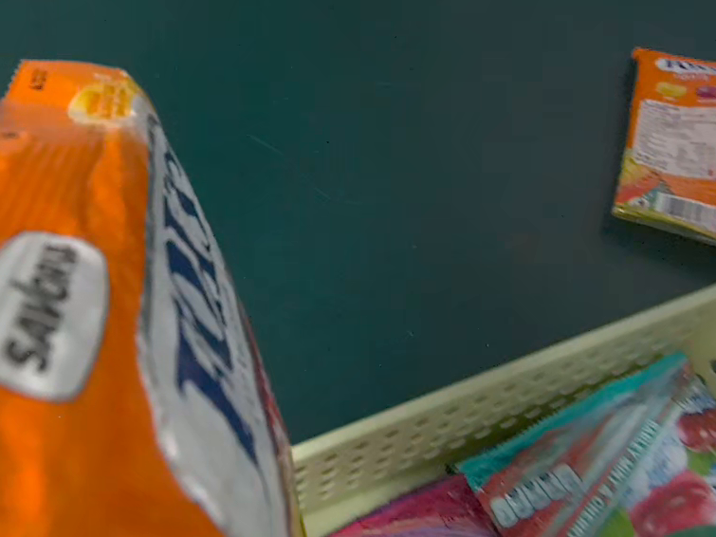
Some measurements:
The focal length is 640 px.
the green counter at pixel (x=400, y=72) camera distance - 50 centimeters.
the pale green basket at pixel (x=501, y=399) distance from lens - 32 centimeters.
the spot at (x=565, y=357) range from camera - 31 centimeters.
